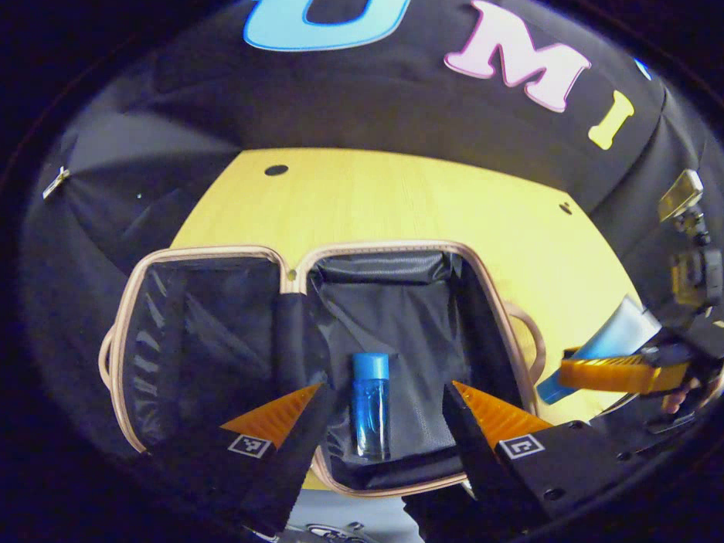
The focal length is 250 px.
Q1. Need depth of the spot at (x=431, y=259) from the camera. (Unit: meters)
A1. 0.300 m

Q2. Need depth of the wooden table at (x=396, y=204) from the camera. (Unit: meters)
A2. 0.426 m

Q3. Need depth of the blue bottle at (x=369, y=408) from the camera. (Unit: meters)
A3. 0.206 m

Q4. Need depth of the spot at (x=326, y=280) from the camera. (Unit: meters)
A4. 0.294 m

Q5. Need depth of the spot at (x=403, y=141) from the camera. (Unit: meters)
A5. 0.509 m

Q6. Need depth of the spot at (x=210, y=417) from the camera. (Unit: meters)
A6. 0.181 m

